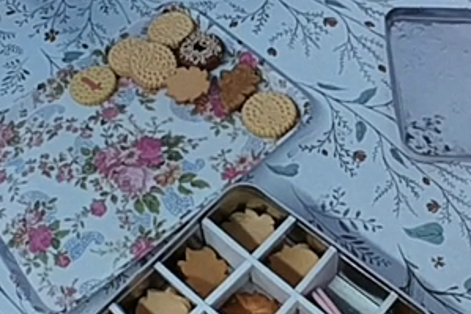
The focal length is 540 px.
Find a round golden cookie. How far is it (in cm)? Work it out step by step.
Position in the image: (268, 112)
Edge pixels: (251, 132), (287, 96)
Apparent size = sqrt((287 - 251)^2 + (132 - 96)^2) = 51 px
Actual size: about 4.7 cm
Depth = focal length * actual size / apparent size = 540 * 4.7 / 51 = 49.8 cm
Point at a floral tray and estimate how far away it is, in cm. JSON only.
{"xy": [79, 186], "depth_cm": 44.5}
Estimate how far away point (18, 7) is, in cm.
60.5
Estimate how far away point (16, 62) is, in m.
0.547
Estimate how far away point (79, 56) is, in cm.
54.7
